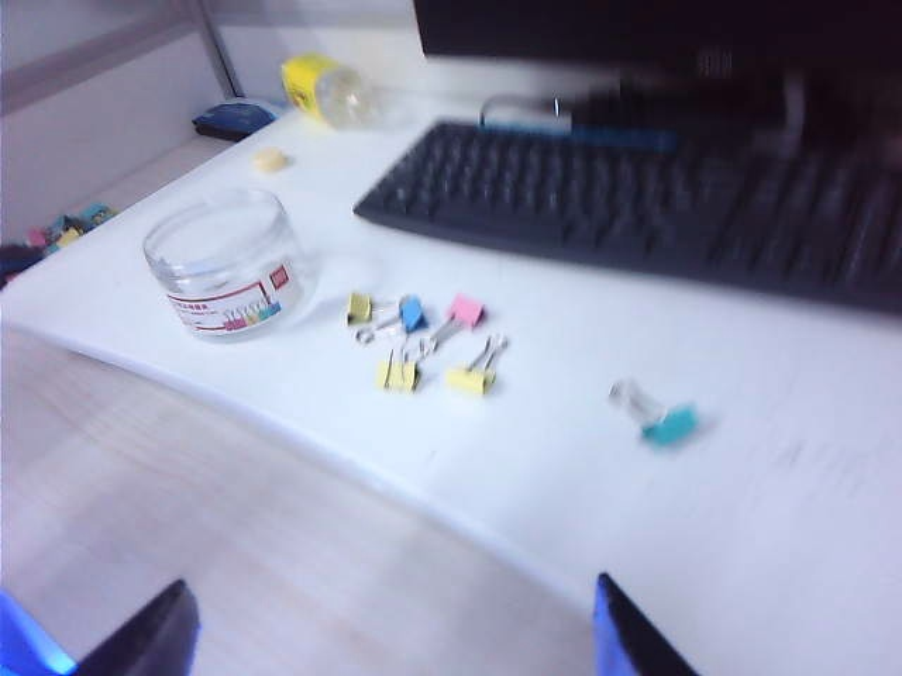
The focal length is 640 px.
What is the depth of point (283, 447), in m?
0.443
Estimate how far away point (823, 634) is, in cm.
24.2
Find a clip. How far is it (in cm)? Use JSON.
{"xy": [665, 426], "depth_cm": 31.4}
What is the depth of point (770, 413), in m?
0.323
